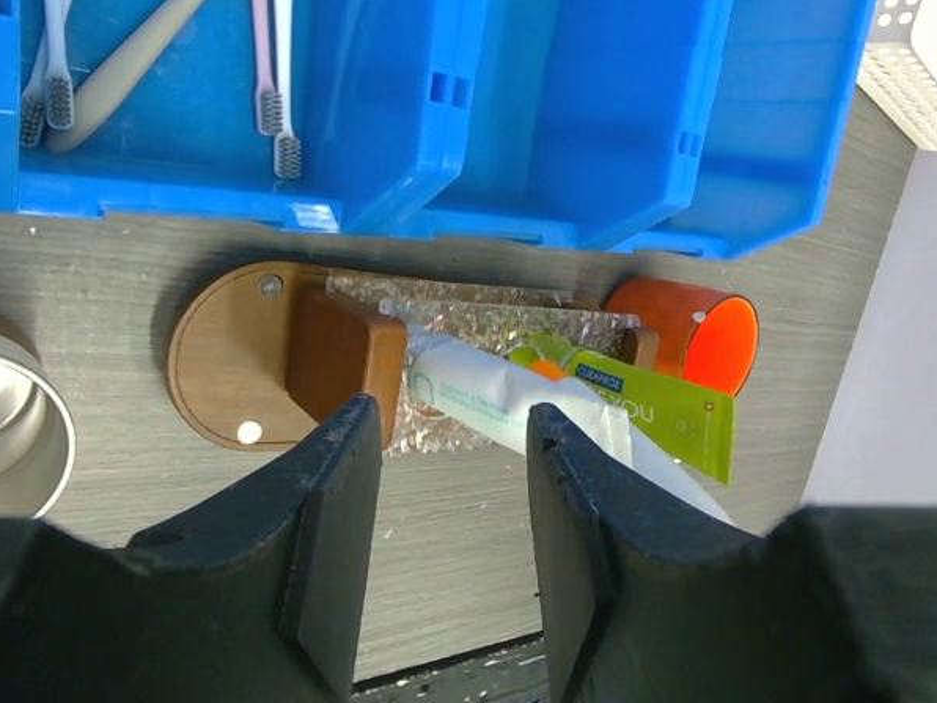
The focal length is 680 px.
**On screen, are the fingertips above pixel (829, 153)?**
no

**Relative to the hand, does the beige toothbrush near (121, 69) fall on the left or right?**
left

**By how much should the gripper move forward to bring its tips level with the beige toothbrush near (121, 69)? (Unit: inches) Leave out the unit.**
7.1

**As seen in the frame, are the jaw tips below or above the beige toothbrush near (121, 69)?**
below

